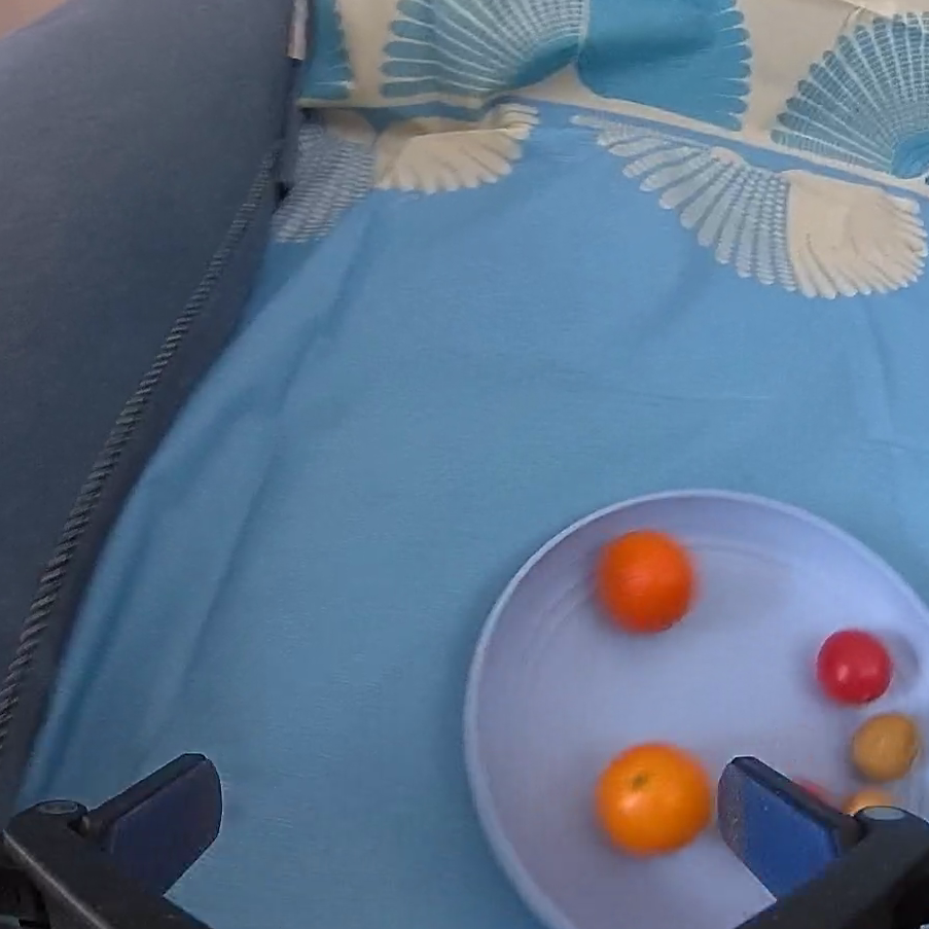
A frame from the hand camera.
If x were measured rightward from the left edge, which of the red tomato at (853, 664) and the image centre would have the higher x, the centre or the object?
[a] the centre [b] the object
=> b
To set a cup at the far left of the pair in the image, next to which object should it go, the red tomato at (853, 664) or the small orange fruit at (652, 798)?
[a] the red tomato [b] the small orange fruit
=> b
